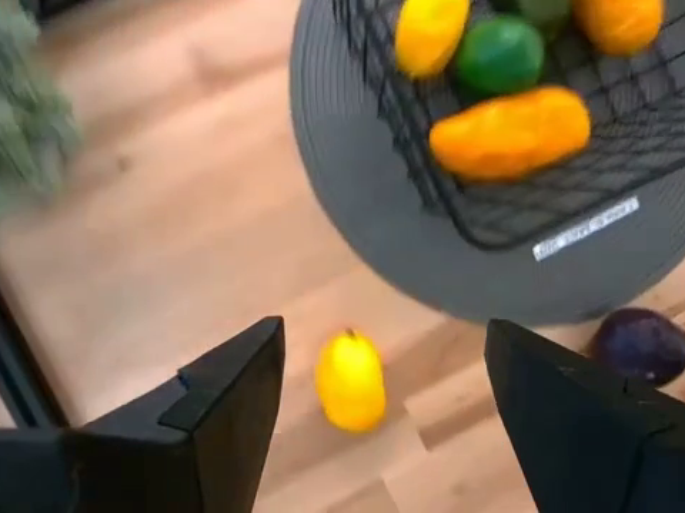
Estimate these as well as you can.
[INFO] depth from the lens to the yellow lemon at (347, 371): 0.31 meters
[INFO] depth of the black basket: 0.37 meters
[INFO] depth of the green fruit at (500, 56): 0.31 meters
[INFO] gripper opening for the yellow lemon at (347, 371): 0.05 meters
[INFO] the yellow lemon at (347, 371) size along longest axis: 0.07 meters
